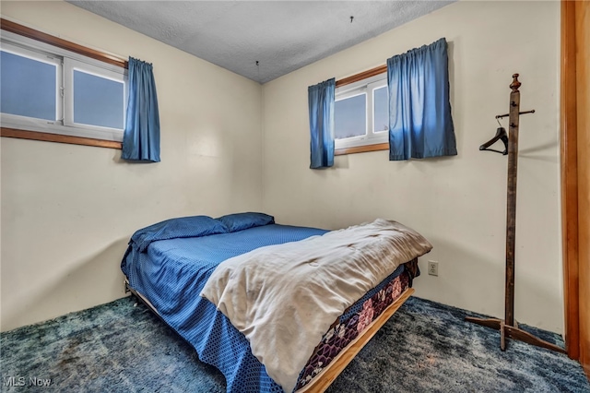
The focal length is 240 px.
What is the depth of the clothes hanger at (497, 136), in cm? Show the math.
Endpoints: (496, 118), (496, 152)
Physical size ≈ 24.7 cm
Size in pixels = 152 - 118 = 34 px
Depth = focal length · physical size / size in pixels = 240 · 24.7 / 34 = 174.4 cm
